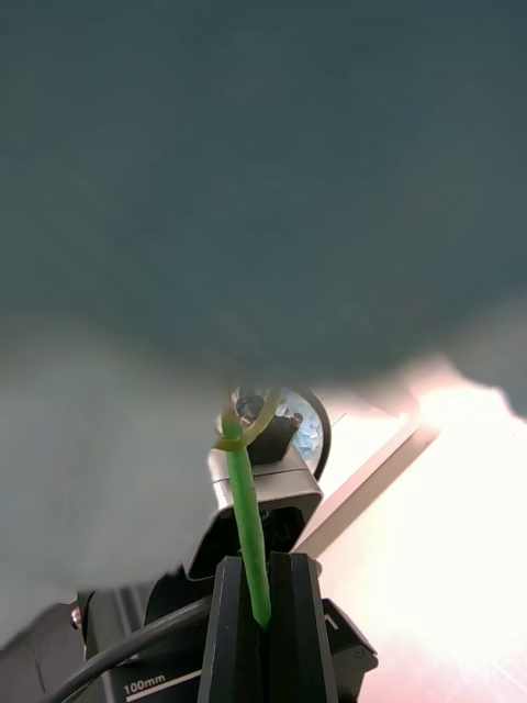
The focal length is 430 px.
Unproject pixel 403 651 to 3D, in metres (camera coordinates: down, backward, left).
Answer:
(0.263, -0.375, -0.128)

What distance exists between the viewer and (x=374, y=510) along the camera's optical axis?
1.617ft

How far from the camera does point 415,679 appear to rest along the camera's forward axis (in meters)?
0.356

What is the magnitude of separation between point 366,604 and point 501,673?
125mm

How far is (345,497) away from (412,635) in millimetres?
150

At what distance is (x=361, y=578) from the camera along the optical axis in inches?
17.51

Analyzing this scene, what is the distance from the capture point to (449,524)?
1.409 ft

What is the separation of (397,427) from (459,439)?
0.227 feet

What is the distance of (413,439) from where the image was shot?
1.735ft

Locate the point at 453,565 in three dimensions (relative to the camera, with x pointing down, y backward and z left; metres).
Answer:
(0.198, -0.400, -0.183)

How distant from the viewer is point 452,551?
1.342 ft

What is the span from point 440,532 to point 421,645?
0.340 feet

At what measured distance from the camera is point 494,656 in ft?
1.102

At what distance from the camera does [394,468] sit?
51.7 centimetres

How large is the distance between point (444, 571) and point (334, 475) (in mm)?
176

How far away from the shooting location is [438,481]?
470mm

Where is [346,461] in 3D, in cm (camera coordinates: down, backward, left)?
(14.0, -55.4, -11.3)

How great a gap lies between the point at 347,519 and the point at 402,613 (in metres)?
0.122

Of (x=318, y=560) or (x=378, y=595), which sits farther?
(x=318, y=560)
